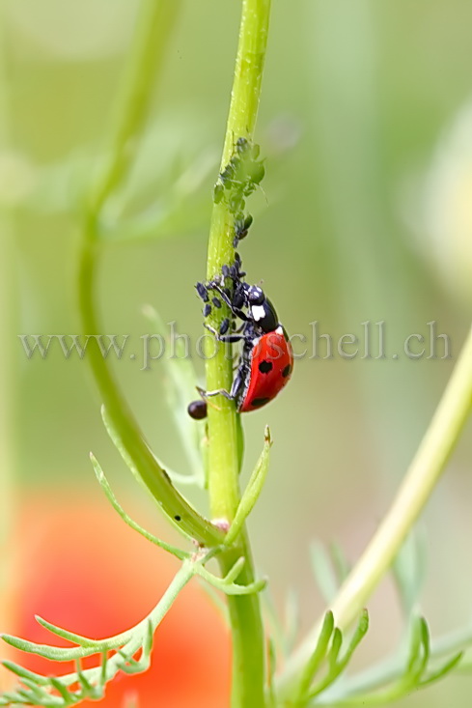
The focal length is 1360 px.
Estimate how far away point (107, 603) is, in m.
0.095
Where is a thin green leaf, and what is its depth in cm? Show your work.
Location: (181, 396)
Opposite edges: (151, 305), (201, 485)
Span in the image = √((201 − 151)² + (485 − 305)²) = 187 px
Physical span ≈ 1.1 cm
Distance = focal length × physical span ÷ span in the image = 1360 × 1.1 ÷ 187 = 8.0 cm
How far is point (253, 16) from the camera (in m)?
0.061
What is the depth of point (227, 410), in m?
0.065
